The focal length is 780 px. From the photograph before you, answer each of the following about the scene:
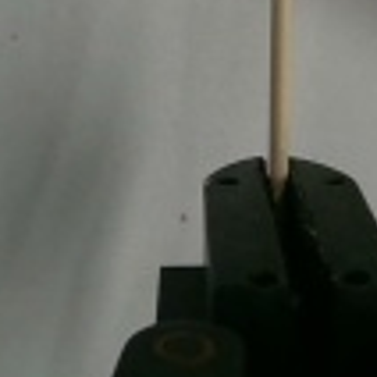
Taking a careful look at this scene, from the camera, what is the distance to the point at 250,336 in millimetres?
76

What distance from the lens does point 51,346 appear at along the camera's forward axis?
123mm

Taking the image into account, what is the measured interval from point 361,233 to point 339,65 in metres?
0.080

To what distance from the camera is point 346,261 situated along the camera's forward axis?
3.08 inches

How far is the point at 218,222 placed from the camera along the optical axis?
8.8 centimetres

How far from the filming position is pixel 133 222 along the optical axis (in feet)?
0.424

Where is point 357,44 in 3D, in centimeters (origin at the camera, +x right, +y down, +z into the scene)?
(3.5, -3.0, 15.9)

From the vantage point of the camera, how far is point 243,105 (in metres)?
0.141

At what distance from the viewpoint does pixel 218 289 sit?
76mm

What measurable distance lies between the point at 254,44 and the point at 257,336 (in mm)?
76

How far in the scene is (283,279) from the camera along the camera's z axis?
7.7 cm

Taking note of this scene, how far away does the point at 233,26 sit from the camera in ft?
0.446

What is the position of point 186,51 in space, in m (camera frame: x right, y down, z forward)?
(0.000, -0.023, 0.130)

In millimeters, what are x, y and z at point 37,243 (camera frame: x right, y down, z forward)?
(-23, 8, 118)

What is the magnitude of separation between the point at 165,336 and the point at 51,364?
5.8cm
